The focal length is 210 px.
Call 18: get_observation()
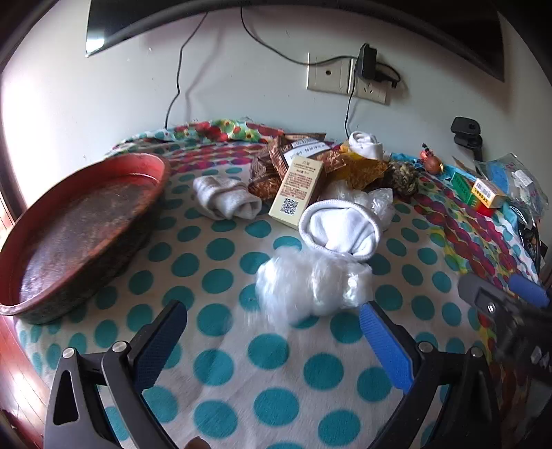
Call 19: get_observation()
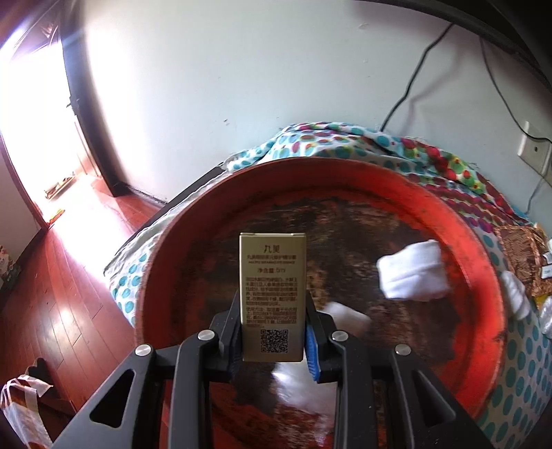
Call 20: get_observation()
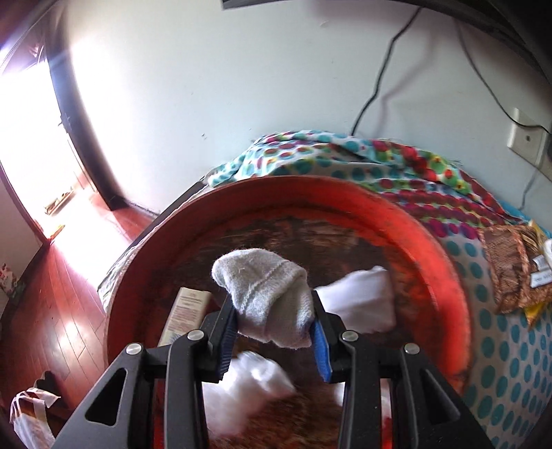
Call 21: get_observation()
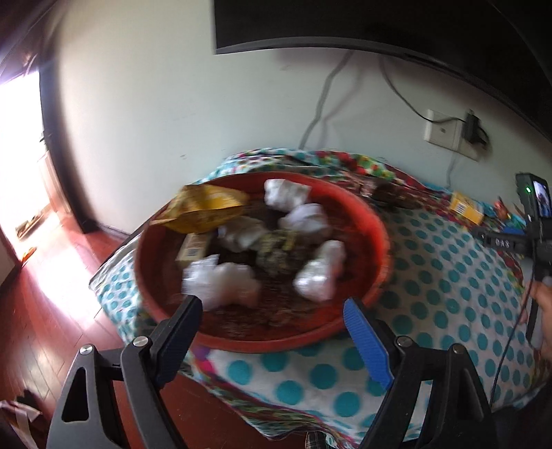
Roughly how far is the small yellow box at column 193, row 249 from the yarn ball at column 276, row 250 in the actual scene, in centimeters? 9.7 centimetres
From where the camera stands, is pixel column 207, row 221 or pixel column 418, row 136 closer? pixel column 207, row 221
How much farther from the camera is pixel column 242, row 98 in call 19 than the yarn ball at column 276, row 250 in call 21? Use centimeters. 23.1 centimetres
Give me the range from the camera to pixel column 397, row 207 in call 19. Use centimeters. 23.9 centimetres
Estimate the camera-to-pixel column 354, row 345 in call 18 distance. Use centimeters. 11.9 centimetres
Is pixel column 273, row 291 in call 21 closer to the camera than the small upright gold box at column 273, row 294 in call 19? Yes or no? no
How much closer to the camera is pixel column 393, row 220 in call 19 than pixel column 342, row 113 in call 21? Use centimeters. 21.1 centimetres
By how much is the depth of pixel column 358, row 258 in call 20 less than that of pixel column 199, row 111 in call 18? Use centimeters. 19.9 centimetres
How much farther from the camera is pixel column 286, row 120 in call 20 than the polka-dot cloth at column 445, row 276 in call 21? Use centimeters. 18.1 centimetres
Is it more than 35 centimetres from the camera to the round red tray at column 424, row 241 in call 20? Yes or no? no
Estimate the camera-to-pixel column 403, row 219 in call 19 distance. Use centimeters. 22.5 centimetres
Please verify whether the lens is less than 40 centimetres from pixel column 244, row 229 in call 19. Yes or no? yes
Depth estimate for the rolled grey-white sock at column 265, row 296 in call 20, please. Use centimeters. 9.8 centimetres
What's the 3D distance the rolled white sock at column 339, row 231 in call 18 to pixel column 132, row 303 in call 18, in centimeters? 16.6 centimetres
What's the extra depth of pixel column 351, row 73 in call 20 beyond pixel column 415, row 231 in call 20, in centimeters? 8.5 centimetres
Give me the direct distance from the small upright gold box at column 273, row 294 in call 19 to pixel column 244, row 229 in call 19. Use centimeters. 14.9 centimetres
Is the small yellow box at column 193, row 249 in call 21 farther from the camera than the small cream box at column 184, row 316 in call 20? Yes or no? yes
